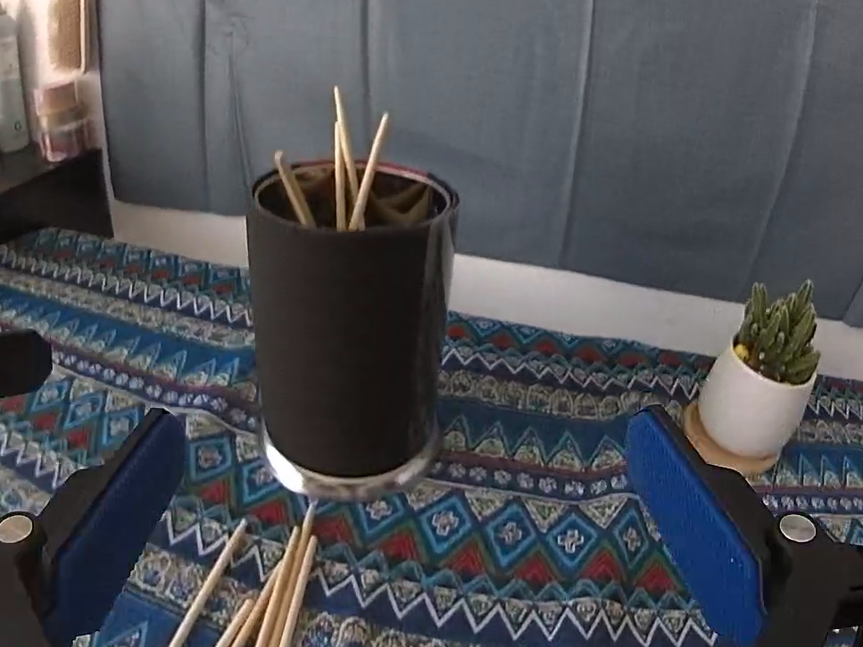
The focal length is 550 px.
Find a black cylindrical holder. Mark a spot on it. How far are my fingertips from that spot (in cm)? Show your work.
Where the fingertips would meet: pixel (402, 410), depth ≈ 12.9 cm
Black cylindrical holder: pixel (352, 330), depth ≈ 25.1 cm
Ahead = object depth - fingertip depth = 25.1 - 12.9 = 12.2 cm
Right of the fingertips ≈ -2.2 cm
Down from the fingertips ≈ -0.4 cm
Straight-line distance = √(ahead² + right² + down²) = √(12.2² + (-2.2)² + (-0.4)²) = 12.4 cm
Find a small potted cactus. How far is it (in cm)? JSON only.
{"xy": [762, 366], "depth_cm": 30.1}
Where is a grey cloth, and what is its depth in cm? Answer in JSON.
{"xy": [579, 4], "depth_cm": 42.7}
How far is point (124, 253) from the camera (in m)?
0.543
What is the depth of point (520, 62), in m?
0.465
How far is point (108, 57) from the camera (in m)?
0.605
